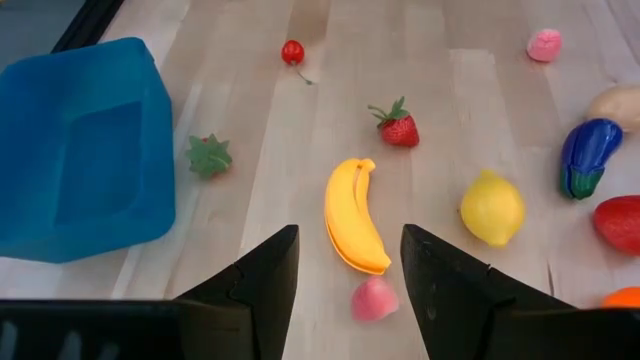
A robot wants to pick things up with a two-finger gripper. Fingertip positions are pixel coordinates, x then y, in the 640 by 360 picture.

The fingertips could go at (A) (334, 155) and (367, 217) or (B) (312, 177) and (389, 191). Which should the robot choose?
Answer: B

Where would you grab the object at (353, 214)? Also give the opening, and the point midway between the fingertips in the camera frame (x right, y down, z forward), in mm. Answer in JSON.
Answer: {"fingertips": [[312, 220], [381, 215]], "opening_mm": 55, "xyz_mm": [19, 28, 259]}

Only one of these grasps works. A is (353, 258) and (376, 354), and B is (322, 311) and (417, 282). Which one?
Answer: B

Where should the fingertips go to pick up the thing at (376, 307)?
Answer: [[340, 286], [408, 321]]

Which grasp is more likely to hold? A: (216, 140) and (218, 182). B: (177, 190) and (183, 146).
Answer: A

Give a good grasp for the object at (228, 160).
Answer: [[213, 129], [225, 194]]

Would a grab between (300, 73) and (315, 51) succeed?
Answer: No

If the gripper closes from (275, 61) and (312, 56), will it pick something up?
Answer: Yes

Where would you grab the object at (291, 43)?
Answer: [[273, 61], [314, 55]]

